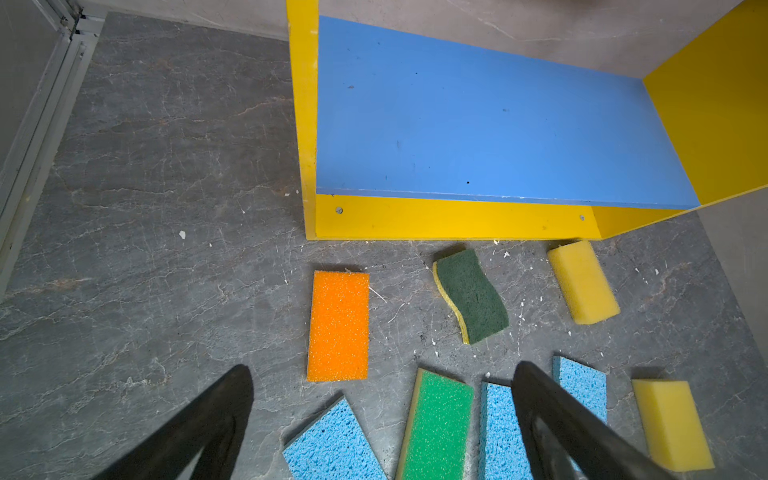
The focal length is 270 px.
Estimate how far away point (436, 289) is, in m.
0.381
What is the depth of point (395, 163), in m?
0.259
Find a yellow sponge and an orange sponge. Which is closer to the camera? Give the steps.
Yellow sponge: at (588, 294), depth ≈ 40.6 cm
Orange sponge: at (340, 291), depth ≈ 33.0 cm
Compare the depths: 33.0 < 40.6
Closer: orange sponge
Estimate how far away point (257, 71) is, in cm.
42.6
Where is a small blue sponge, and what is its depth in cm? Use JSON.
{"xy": [582, 381], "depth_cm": 37.3}
